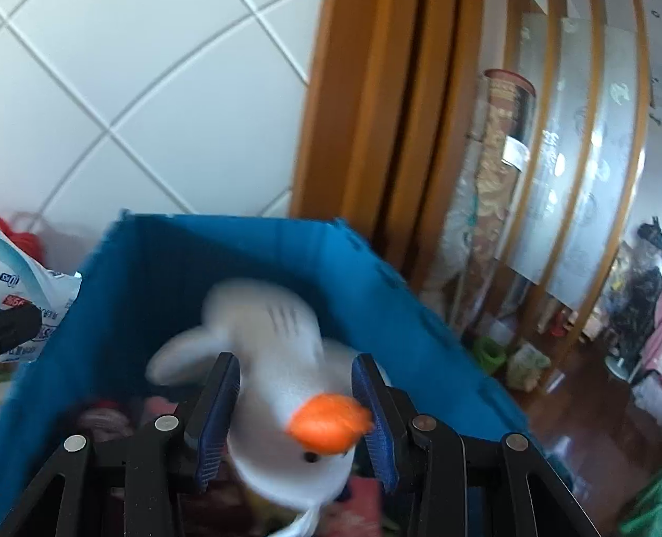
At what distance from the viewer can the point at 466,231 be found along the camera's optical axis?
37.82 inches

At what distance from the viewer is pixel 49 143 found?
471mm

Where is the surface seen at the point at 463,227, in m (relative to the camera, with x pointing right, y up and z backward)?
(0.422, 0.131, -0.954)

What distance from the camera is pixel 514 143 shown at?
84.0 cm

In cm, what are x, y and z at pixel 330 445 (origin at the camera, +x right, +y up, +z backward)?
(0.1, -5.1, -8.3)

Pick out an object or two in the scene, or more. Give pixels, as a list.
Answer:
- white toy duck [280,390]
- blue box [135,297]

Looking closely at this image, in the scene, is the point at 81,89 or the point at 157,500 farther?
the point at 81,89

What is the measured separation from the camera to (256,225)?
55.8cm

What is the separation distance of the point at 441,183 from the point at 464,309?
469 millimetres

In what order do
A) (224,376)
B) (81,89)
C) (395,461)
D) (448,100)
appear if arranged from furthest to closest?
(448,100), (81,89), (224,376), (395,461)

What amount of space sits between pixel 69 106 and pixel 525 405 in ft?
4.98

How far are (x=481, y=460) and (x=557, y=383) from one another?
3.521ft

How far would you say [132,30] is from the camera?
0.47m

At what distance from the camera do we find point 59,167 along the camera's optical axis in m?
0.52

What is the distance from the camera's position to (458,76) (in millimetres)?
689

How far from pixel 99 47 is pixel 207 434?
32.38 inches

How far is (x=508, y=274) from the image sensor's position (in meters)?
1.07

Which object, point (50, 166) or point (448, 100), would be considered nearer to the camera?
point (50, 166)
